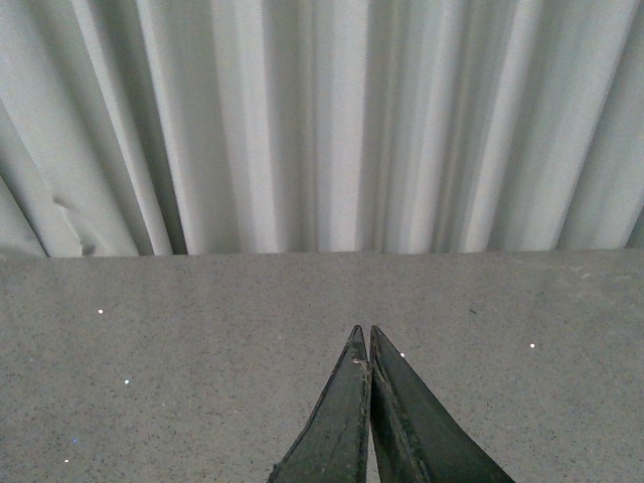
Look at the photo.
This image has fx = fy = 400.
**Give me the range from the camera to point <500, 390>. Use cm. Tell me briefly.**
Its depth is about 43.1 cm.

**For the log: distance between point <589, 297> and point <500, 390> in cm? Tell me briefly.**
They're about 25.3 cm apart.

**Tell me which of point <116, 238> and point <589, 297> is more distant from the lens. Tell me briefly.**
That would be point <116, 238>.

**Please determine how far apart point <461, 15> and point <201, 338> are. Use cm. Tell me briefly.**
Straight line: 53.0 cm.

**Now find how far point <606, 237> is from point <22, 256>. Use cm. Tell me briefly.**
Roughly 100.3 cm.

**distance from camera to point <461, 15> in cm? Tell me briefly.**
Somewhere near 51.2 cm.

**What's the distance to point <22, 256> from the camera position in cm? Tell me briefly.**
66.4 cm from the camera.

